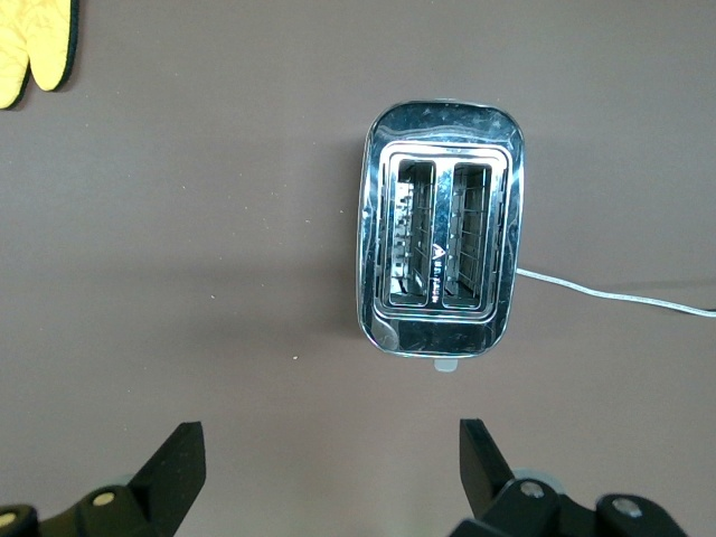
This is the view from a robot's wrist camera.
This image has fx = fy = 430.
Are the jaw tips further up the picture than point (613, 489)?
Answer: Yes
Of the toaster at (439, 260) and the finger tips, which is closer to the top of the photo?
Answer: The toaster at (439, 260)
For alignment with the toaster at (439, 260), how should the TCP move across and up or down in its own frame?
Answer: 0.089 m to the right; 0.040 m up
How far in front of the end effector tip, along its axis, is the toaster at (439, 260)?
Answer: Roughly 0.260 m
